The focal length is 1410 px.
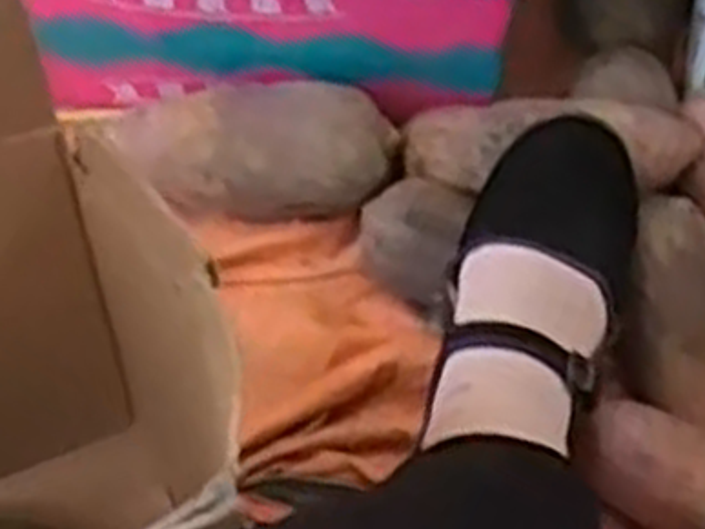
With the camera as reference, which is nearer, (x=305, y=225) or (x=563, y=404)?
(x=563, y=404)

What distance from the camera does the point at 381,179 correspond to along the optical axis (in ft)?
2.735

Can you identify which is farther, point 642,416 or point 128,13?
point 128,13

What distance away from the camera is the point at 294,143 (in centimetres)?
80.1

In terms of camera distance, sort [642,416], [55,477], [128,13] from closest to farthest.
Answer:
[55,477] → [642,416] → [128,13]

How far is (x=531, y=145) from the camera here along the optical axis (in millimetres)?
739

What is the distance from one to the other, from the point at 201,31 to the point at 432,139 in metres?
0.152

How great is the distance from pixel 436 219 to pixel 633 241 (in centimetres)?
10.7

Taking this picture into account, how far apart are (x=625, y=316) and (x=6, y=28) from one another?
458 mm

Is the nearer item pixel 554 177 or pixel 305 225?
pixel 554 177

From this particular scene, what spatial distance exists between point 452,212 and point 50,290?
317 mm

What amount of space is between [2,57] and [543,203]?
0.402 meters

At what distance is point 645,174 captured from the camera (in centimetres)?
76.2

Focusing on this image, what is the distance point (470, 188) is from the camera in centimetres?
78.0

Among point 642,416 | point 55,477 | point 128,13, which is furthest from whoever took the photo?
point 128,13

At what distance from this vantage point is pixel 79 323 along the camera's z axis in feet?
1.817

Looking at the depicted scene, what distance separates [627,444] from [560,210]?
0.125 metres

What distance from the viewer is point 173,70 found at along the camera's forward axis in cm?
86.3

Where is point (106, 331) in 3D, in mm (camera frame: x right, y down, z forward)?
(-100, 27, 566)

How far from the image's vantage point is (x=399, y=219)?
791mm

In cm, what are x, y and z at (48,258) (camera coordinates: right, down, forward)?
(-10.9, -0.2, 50.2)

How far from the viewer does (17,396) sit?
23.54 inches

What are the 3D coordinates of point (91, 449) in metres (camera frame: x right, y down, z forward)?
(-0.123, 0.088, 0.660)
